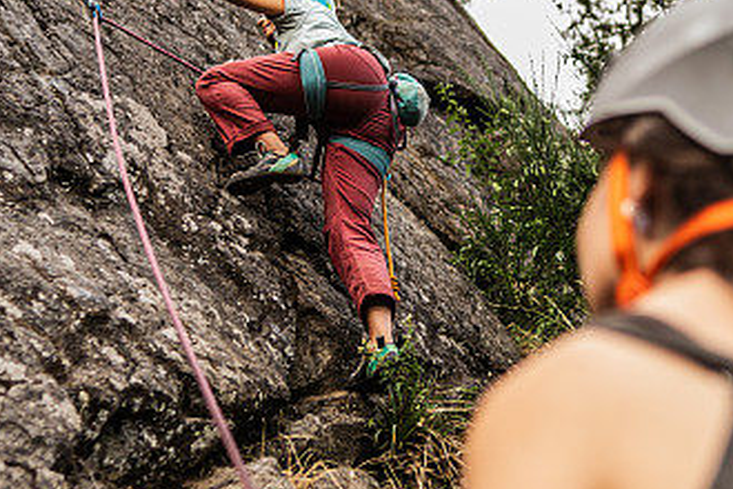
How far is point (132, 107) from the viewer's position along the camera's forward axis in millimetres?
5445

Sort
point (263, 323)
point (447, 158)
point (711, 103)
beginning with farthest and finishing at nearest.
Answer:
point (447, 158)
point (263, 323)
point (711, 103)

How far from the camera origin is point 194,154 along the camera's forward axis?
5.61 meters

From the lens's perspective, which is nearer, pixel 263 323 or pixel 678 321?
pixel 678 321

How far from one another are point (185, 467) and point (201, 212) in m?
1.57

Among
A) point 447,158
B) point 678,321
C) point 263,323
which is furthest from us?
point 447,158

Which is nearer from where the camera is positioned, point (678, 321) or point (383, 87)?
point (678, 321)

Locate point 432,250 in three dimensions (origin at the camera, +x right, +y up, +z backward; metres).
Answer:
(0.46, -0.04, -7.20)

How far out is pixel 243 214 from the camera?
18.2ft

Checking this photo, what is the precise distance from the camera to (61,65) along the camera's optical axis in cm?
525

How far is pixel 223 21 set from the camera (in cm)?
718

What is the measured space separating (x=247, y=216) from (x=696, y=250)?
14.6ft

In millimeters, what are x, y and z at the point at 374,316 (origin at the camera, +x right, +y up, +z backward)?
(49, -362, -5301)

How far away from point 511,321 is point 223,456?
3637 mm

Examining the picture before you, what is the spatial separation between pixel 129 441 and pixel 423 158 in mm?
4927

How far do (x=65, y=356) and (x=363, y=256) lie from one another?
1925 mm

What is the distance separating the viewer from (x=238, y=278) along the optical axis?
5.15 metres

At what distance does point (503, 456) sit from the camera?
1.12 meters

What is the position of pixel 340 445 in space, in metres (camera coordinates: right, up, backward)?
(-0.11, -0.93, -4.89)

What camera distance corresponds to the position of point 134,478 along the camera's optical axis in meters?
3.85

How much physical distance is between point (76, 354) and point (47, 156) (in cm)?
113

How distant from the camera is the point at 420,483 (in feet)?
16.2

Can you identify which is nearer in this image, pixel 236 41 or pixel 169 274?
pixel 169 274
